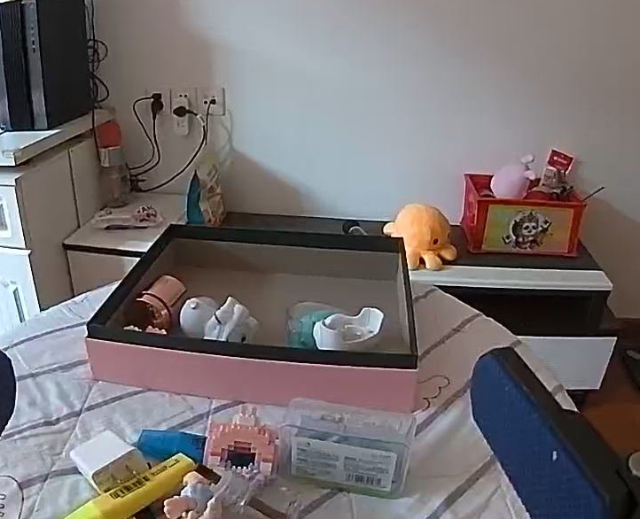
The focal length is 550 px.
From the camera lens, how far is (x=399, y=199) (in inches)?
64.88

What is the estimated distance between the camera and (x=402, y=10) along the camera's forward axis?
4.666 feet

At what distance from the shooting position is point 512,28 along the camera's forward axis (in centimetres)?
141.2

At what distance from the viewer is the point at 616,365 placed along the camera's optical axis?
5.310ft

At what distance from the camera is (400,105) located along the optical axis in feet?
5.03

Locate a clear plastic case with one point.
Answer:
(347, 446)

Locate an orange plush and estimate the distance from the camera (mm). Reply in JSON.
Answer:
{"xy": [423, 234], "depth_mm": 1369}

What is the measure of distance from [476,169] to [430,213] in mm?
325

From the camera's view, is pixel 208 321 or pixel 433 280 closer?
pixel 208 321

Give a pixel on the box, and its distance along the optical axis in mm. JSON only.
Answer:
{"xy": [250, 375], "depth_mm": 438}

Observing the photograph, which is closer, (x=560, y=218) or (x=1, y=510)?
(x=1, y=510)

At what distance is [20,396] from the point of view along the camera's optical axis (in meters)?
0.42

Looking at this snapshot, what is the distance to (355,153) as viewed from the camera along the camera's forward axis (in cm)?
160.2

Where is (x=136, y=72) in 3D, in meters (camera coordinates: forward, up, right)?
(1.549, 0.577, -0.562)

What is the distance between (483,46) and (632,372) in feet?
3.71

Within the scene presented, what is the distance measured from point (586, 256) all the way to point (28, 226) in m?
1.50

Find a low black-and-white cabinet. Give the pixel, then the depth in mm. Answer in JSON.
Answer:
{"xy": [516, 282], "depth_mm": 1319}

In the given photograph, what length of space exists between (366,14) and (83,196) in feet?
3.18

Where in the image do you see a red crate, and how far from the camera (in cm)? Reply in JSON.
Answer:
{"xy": [520, 216], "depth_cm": 141.3}

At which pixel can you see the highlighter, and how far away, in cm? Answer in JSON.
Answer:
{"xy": [126, 504], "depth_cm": 31.1}

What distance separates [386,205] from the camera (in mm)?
1659

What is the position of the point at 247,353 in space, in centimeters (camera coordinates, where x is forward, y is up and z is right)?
(43.1, -7.6, -5.6)

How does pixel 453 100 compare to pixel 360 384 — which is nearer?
pixel 360 384
